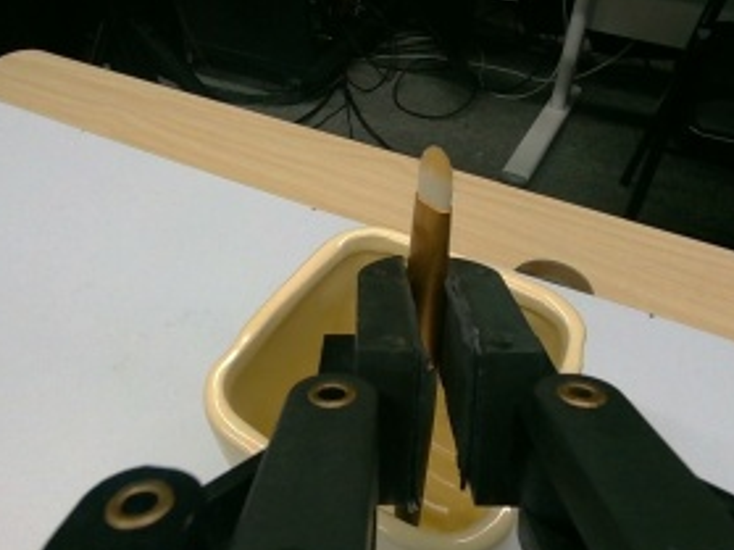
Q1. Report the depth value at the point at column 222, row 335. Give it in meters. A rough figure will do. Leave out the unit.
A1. 0.29

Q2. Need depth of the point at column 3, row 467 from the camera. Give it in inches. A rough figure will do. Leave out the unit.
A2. 9

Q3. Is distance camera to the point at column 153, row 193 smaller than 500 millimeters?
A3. yes

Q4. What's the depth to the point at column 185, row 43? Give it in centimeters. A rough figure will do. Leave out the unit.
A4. 148

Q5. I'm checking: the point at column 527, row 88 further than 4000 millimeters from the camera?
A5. no

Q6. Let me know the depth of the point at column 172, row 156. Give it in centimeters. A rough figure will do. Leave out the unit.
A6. 43

